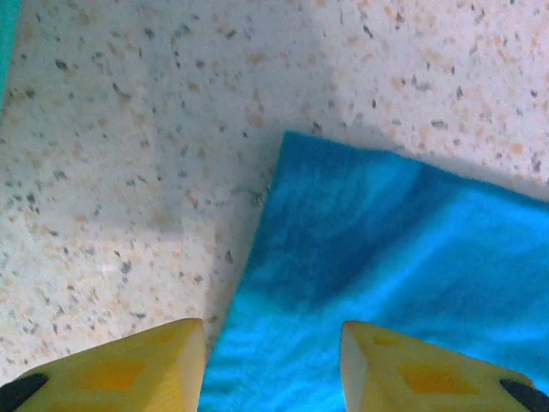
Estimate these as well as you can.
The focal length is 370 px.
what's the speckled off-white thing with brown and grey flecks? It's a flat speckled surface, like a terrazzo-style countertop or floor.
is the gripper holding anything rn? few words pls Nothing gripped, jaws are open
What's the depth of the spot at (438, 112) in this frame? Answer in a sentence. Relative to the camera, the spot at (438, 112) sits at a depth of 0.112 metres.
From the camera, how far is the spot near (409, 263)? Answer in a sentence. In this image, the depth of the spot near (409, 263) is roughly 0.117 metres.
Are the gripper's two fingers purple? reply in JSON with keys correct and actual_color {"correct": false, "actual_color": "yellow"}
Can you tell how far the spot at (376, 110) is from the camera? Answer in a sentence. Looking through the camera, the spot at (376, 110) is about 0.112 metres away.
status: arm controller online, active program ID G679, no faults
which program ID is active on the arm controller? The active program ID is G679.
